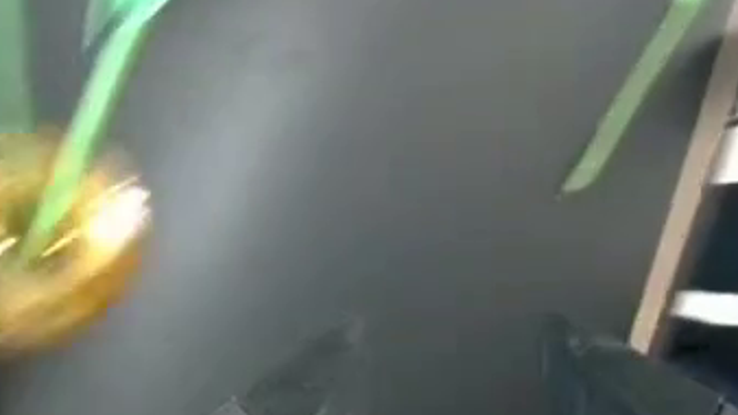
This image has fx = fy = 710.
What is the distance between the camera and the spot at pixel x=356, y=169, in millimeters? ~372 mm
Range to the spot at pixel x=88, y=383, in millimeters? ~313 mm
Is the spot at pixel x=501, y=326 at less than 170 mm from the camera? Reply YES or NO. NO
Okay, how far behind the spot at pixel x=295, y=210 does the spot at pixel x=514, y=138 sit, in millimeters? ~60 mm
